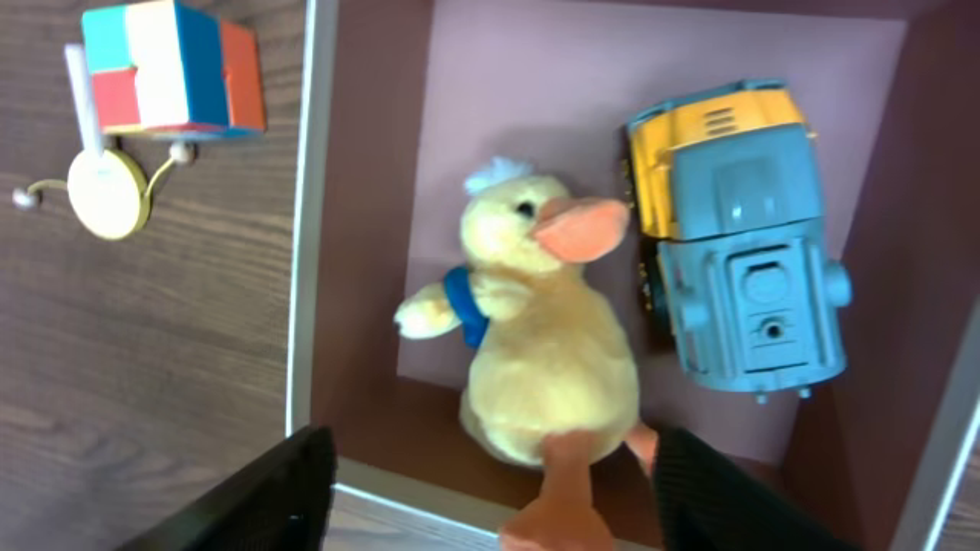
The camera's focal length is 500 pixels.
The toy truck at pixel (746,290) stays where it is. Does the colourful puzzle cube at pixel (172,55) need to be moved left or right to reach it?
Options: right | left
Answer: right
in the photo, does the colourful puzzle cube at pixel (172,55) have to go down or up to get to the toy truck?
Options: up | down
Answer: down
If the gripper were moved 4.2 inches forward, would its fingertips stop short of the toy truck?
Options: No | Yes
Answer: No
